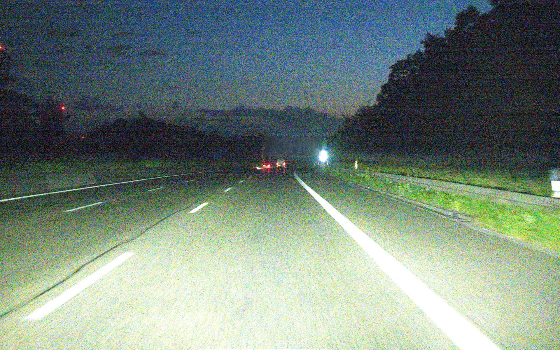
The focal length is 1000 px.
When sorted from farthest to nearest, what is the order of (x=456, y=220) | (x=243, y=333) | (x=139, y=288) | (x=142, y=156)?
1. (x=142, y=156)
2. (x=456, y=220)
3. (x=139, y=288)
4. (x=243, y=333)

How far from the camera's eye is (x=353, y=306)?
410 inches

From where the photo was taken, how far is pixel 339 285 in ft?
39.6

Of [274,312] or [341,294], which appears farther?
[341,294]

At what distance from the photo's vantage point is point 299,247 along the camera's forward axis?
16.9 m

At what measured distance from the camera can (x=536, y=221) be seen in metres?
18.9

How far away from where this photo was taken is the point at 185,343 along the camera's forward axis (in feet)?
27.3

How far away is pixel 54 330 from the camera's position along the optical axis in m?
8.88

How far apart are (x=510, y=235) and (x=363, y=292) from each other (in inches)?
342

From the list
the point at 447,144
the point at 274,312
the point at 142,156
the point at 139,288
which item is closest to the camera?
the point at 274,312

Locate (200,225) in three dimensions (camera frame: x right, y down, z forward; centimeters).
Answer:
(-174, 120, 2249)

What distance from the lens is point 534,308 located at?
10286mm

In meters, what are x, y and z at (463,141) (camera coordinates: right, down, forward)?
(8.10, -1.32, 43.61)

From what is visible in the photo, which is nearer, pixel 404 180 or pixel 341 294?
pixel 341 294

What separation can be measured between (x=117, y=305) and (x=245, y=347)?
8.92ft

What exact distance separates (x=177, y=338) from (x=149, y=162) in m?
71.4

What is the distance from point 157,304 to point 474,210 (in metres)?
15.8

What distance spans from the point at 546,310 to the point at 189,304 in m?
3.67

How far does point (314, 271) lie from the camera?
1352cm

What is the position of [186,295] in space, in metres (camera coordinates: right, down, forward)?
(-1.02, 1.38, 11.11)

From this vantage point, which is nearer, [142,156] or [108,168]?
[108,168]

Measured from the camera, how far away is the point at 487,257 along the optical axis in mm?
15329

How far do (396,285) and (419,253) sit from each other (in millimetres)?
3970
